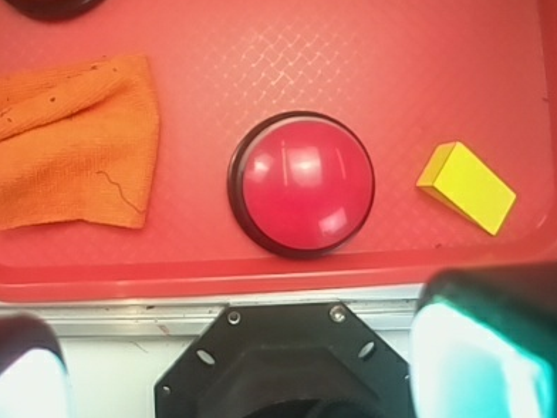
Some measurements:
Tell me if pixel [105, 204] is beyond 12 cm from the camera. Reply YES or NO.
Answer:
YES
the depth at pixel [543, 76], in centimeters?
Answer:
29.6 cm
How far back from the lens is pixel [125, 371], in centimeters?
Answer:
28.5 cm
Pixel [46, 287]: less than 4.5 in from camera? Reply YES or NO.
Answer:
NO
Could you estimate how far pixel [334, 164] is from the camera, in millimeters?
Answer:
255 mm
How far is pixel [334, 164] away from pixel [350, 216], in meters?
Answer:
0.030 m
